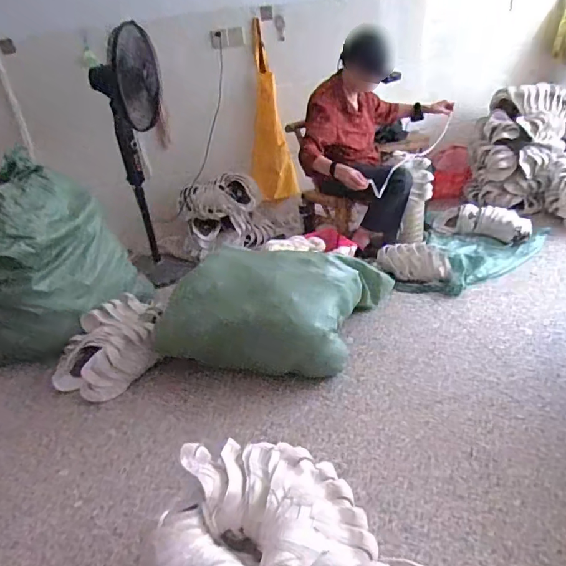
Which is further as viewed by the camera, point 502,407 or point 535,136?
point 535,136

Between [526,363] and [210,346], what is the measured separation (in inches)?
39.69

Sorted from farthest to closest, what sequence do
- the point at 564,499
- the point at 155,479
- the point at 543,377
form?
the point at 543,377 → the point at 155,479 → the point at 564,499

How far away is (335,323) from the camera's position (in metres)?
1.430

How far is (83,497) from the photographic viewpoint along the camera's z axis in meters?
1.219

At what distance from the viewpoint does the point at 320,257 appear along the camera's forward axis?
1436mm

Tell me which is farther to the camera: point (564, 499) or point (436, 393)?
point (436, 393)

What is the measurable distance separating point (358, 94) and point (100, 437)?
167.9 cm

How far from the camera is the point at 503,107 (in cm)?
232.5

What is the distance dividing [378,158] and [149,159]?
108.4 cm

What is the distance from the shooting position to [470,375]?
141.8cm

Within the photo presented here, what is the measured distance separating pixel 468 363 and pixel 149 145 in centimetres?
166.7

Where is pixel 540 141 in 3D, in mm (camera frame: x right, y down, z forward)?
(1291, -709, 2305)

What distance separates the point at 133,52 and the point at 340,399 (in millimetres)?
1543

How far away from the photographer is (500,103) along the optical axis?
7.650 feet

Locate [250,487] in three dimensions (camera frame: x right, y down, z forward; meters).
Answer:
(-0.063, 0.399, 0.895)

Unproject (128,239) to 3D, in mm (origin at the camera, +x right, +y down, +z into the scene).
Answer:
(-711, -203, 2117)

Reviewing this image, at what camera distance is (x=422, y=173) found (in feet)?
6.567

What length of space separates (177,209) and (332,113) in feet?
2.882

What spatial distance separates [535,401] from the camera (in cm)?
129.1

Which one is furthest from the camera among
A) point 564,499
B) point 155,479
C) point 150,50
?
point 150,50

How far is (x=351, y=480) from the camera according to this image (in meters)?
1.166

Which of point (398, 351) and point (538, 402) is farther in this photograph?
point (398, 351)
